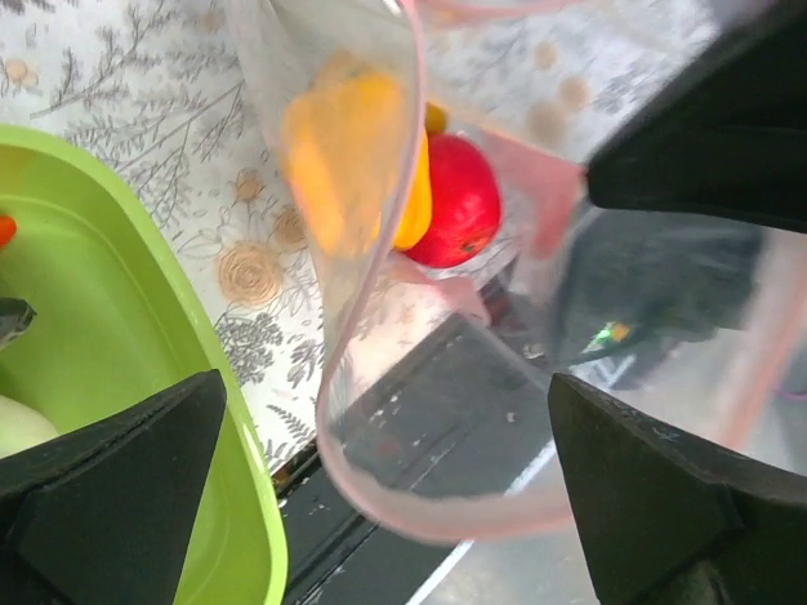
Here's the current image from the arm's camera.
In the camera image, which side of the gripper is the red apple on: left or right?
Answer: right
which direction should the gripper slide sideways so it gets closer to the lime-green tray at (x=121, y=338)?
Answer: left
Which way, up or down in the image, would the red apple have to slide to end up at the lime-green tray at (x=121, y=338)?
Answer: down
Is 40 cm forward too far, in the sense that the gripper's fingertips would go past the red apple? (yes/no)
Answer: Yes
